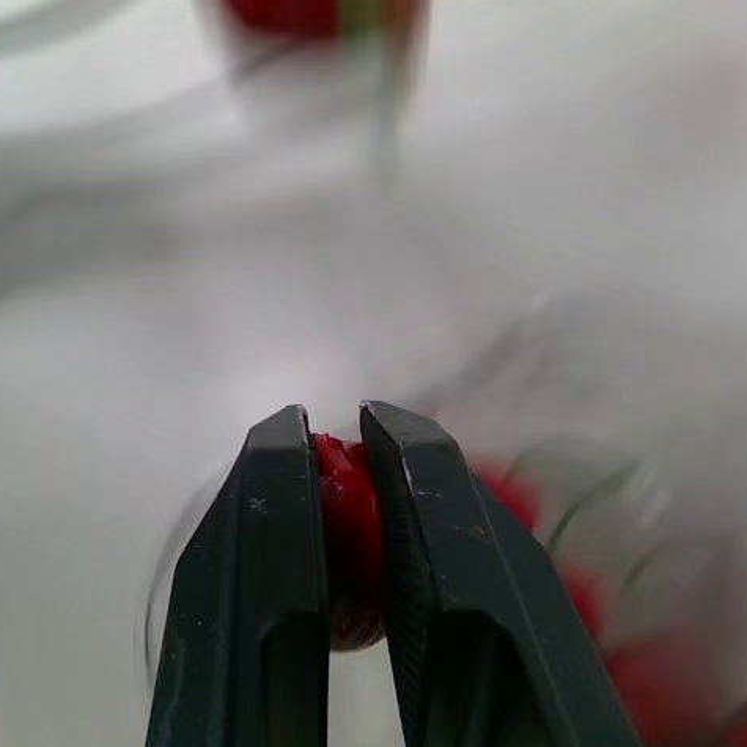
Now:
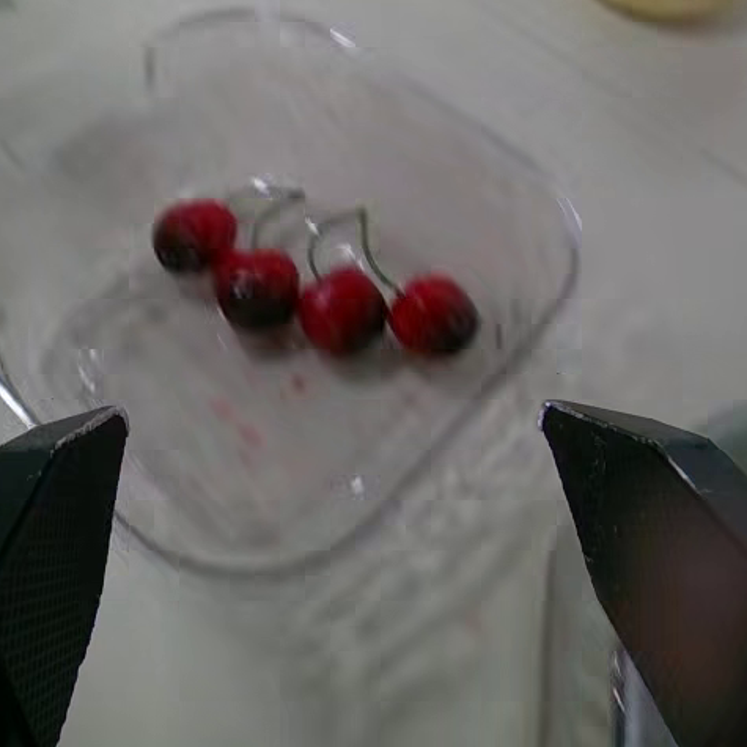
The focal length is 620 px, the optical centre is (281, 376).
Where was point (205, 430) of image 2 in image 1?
out of view
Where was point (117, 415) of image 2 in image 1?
on the gripper
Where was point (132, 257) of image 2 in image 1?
hidden
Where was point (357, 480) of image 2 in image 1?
out of view
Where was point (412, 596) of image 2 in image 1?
out of view
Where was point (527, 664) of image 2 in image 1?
out of view
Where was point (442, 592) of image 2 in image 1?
out of view
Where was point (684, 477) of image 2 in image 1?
on the gripper
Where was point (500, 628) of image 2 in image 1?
out of view
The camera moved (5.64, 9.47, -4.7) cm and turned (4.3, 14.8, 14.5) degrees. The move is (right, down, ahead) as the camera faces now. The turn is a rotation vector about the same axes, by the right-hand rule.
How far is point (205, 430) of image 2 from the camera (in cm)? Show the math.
In image 1: out of view, so can't triangulate
Estimated depth ≈ 21.2 cm
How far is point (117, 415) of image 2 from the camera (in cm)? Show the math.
In image 1: it moves with the camera, so can't triangulate
Estimated depth ≈ 10.0 cm
